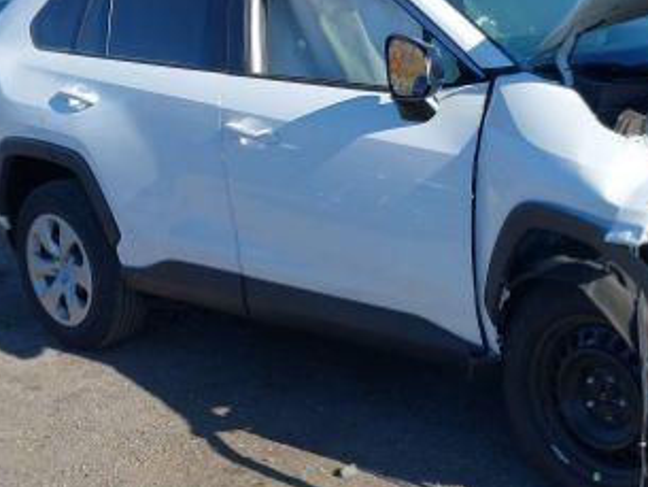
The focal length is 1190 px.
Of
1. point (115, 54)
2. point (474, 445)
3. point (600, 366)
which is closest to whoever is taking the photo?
point (600, 366)

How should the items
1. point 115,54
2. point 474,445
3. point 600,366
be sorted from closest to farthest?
point 600,366, point 474,445, point 115,54

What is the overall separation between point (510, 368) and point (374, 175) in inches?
33.6

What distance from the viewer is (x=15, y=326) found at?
21.4 ft

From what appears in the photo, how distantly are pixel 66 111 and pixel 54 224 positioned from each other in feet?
2.04

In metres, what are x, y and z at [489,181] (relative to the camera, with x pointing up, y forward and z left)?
(0.20, 3.86, -0.54)

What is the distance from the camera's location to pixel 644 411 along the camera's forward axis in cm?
336

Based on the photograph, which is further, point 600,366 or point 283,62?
point 283,62

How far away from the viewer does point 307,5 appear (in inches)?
187

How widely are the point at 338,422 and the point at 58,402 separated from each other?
137cm

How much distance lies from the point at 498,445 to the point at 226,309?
135 centimetres

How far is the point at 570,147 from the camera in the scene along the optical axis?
3.63 metres

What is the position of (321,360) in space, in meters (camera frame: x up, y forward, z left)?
(-0.54, 5.48, 0.01)

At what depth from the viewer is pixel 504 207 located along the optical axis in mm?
3800

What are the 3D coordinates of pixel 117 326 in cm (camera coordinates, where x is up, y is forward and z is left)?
(-40, 578, 97)

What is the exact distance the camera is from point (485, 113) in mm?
3937

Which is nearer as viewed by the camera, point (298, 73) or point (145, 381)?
point (298, 73)

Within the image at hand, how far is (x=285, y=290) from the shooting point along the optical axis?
187 inches

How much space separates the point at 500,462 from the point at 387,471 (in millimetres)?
415

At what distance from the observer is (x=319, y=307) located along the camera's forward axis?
462 centimetres

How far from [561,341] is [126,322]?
8.66 ft

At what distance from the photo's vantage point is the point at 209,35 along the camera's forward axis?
197 inches
